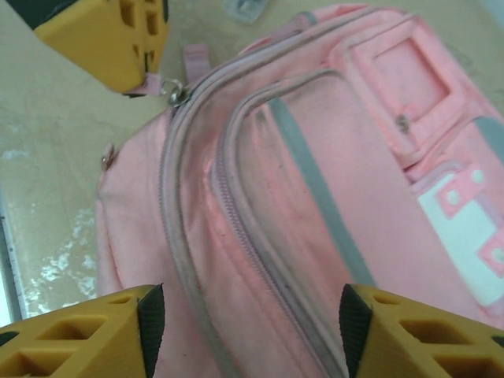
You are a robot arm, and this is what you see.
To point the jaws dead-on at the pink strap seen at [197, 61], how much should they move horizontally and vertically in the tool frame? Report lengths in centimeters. 6.2 centimeters to the left and 5.1 centimeters up.
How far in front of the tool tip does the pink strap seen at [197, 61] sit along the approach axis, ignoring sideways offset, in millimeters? About 285 millimeters.
